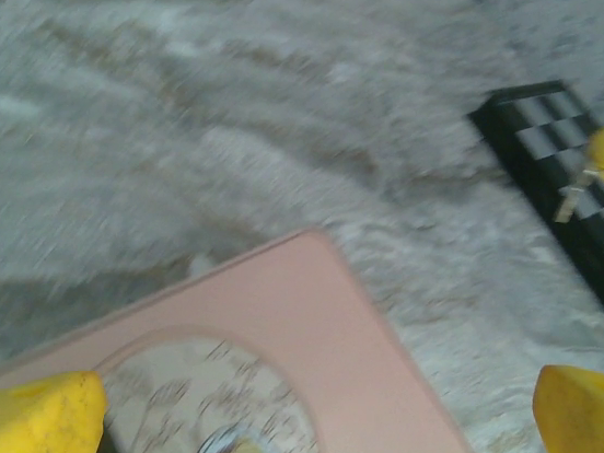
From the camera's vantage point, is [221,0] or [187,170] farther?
[221,0]

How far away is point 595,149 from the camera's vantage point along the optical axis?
0.19 metres

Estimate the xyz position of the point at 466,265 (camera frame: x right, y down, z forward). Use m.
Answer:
(0.157, 0.037, 0.404)

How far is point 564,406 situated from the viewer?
81 millimetres

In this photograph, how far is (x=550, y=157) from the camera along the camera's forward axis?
47.8 centimetres

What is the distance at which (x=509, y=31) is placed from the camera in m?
0.74

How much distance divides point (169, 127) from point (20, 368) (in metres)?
0.23

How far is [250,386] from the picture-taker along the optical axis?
19.5 centimetres

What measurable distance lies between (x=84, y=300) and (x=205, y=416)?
0.13m

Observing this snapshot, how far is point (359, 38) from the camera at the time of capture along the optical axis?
52.2 cm

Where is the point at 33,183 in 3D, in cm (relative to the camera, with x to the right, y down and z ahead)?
(-18.1, -2.9, 29.0)

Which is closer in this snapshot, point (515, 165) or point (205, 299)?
point (205, 299)

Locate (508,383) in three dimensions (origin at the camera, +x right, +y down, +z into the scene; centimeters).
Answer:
(17.5, 13.3, 35.6)

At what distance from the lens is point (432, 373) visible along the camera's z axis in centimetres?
33.4

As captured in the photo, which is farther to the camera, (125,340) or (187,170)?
(187,170)

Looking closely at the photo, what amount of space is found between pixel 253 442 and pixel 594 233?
0.42 metres

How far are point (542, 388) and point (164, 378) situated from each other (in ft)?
0.48

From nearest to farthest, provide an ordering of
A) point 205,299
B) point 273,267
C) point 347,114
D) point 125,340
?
point 125,340 → point 205,299 → point 273,267 → point 347,114

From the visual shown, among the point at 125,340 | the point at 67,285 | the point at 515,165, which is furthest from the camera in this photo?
the point at 515,165

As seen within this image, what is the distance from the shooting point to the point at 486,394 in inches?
13.50

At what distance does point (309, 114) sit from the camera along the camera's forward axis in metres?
0.42

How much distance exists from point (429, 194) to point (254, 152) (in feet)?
0.60

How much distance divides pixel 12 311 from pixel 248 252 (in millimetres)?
146
